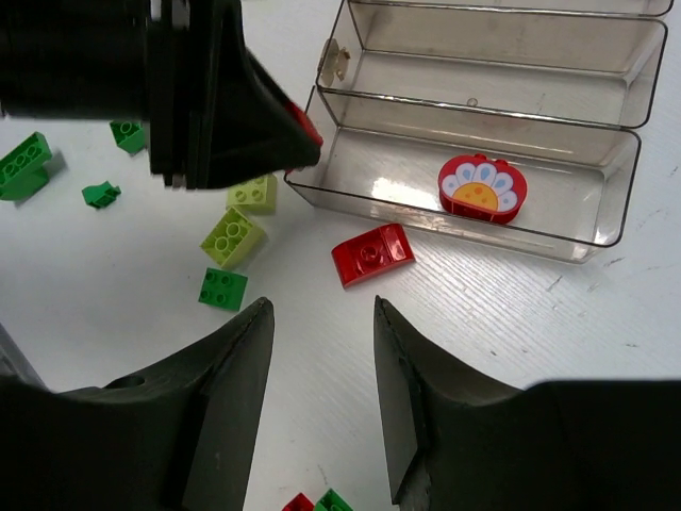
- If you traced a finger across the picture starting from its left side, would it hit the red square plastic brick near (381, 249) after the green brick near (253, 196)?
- Yes
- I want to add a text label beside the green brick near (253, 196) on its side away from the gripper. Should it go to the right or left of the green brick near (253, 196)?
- Left
